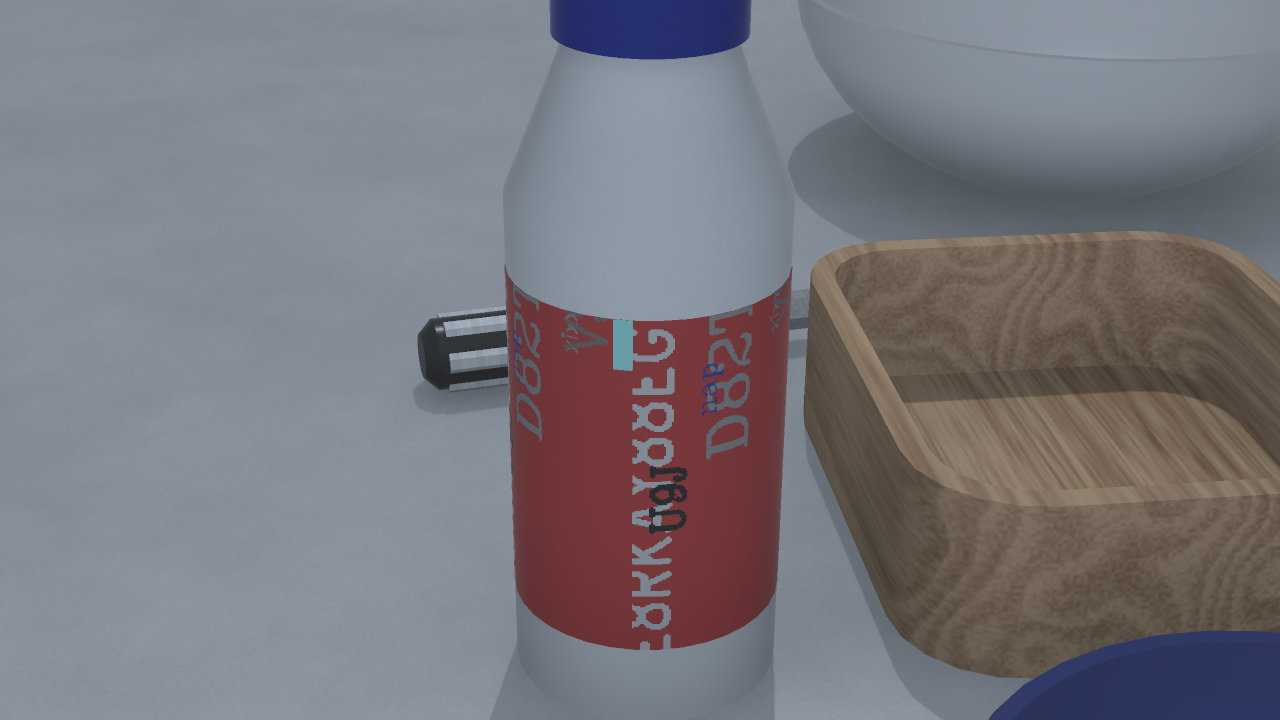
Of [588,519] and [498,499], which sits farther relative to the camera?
[498,499]

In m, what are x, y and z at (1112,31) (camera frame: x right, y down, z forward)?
(0.161, -0.112, 0.582)

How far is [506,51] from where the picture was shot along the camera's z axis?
2.114ft

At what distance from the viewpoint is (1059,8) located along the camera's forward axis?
1.930 ft

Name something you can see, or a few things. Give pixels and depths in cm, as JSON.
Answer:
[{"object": "bottle", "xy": [647, 362], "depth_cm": 25.6}]

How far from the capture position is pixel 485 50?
64.5 centimetres

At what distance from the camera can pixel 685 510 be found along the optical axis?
268 mm

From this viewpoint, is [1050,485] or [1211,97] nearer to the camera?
[1050,485]

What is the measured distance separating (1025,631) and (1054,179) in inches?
8.46

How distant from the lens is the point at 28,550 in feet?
1.090

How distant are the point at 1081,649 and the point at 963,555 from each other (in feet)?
0.091

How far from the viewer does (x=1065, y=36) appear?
1.923ft

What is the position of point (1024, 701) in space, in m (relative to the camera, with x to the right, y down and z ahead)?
(0.058, 0.051, 0.257)

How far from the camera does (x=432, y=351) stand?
38.4 centimetres

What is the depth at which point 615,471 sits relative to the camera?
26.5cm

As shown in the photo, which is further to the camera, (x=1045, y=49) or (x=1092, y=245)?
(x=1045, y=49)

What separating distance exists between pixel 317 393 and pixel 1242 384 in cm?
20.6

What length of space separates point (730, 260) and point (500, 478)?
0.396ft
